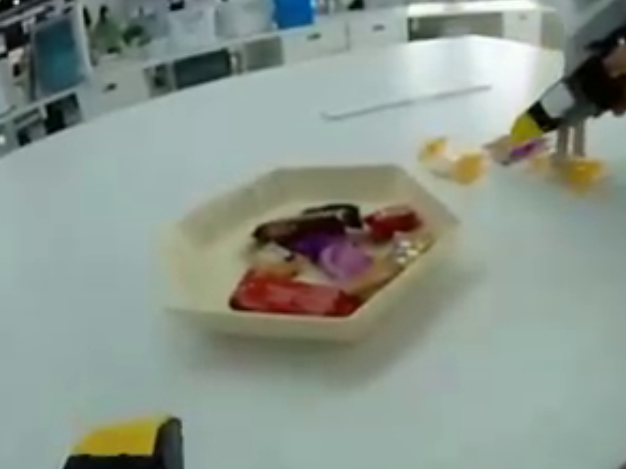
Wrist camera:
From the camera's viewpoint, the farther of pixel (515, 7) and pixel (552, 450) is pixel (515, 7).
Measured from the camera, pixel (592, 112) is 32.5 cm away.
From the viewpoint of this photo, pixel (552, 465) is 15.9 cm away.
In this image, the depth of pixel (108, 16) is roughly 566.2 cm.
